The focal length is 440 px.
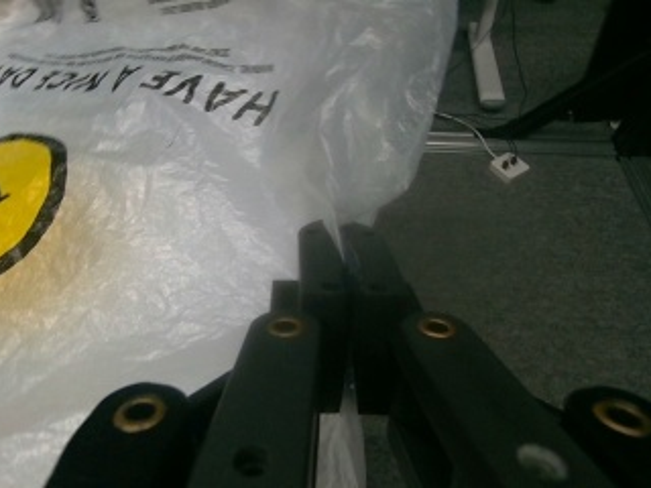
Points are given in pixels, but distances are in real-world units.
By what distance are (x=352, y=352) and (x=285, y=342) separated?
16mm

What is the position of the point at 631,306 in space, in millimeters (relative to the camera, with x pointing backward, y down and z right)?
(-821, 111, 548)

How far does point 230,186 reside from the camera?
159 millimetres

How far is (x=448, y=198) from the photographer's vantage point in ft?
3.26

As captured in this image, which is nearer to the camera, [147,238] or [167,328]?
[167,328]

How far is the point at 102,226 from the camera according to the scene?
153mm

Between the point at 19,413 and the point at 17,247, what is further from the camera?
the point at 17,247

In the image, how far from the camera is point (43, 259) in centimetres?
14.5

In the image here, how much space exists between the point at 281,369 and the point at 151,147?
0.14m

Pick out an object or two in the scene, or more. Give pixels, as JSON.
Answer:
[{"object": "film", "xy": [359, 161]}]

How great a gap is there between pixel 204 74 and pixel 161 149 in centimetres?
4.4

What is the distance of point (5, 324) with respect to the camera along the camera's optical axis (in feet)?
0.42

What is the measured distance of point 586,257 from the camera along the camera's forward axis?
88.9cm

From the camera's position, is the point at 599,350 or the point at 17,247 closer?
the point at 17,247

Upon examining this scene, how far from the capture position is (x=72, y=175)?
0.547 feet

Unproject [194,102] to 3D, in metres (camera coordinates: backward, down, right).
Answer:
(-0.180, -0.059, -0.054)

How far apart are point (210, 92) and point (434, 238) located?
0.80 metres

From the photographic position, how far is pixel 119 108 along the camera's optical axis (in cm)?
18.3
